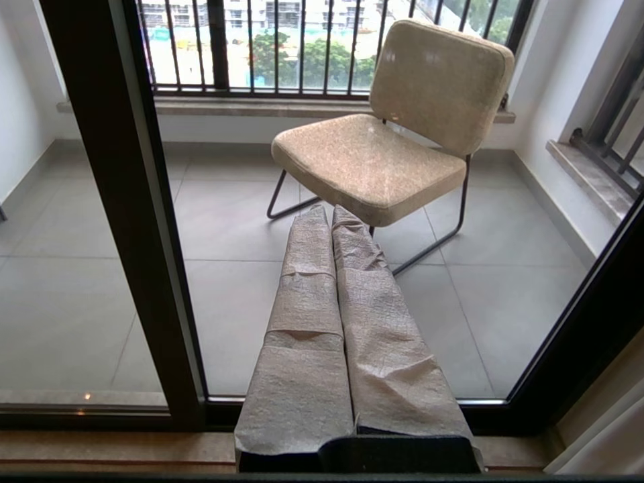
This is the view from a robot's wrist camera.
In this photo, does the wooden sill at 29,445 lie less than 2 m from the point the shot was taken from? Yes or no? Answer: yes
What's the camera's distance to pixel 196,441? Answer: about 1.18 m
Are the camera and pixel 483,256 separated by more than 4 m? Yes or no? Answer: no
From this vantage point, how far off is pixel 76,270? Answer: about 1.63 m
